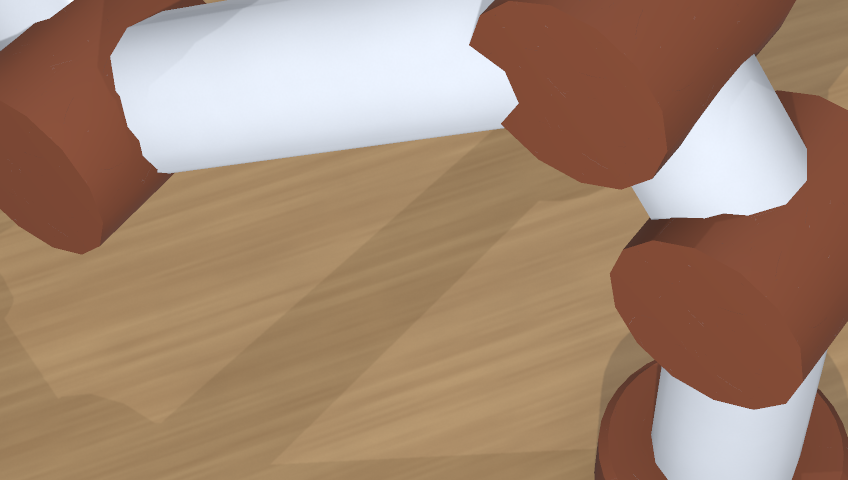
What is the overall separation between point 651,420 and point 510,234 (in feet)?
0.481

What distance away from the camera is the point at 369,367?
1010mm

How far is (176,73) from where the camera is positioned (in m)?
0.831

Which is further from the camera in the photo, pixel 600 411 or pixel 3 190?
pixel 600 411

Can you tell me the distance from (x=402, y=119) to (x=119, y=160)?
11.5cm

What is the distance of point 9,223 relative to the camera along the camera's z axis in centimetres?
106.2

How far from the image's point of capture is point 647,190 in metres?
0.801

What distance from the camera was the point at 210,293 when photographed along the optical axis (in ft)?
3.399

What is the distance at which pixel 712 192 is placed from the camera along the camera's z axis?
788mm

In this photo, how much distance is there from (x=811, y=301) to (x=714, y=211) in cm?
4.8

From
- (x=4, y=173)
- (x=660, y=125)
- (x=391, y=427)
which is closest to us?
(x=660, y=125)

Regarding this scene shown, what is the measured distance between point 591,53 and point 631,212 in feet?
1.082

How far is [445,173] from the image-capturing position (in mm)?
1082

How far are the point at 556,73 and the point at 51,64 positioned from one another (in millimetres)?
205

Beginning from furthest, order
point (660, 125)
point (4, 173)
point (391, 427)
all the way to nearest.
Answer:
point (391, 427), point (4, 173), point (660, 125)

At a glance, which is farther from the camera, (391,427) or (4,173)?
(391,427)

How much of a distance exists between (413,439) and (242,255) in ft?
0.438

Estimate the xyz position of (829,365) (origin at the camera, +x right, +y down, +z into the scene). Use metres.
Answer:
(0.188, 0.058, 1.011)

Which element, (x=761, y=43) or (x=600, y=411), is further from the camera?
(x=600, y=411)

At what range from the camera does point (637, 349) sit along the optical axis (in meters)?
1.017

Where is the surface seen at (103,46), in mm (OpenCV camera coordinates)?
(-124, -75, 846)

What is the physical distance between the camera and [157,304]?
103.2cm

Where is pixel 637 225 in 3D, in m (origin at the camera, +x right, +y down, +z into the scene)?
(0.104, -0.007, 1.062)
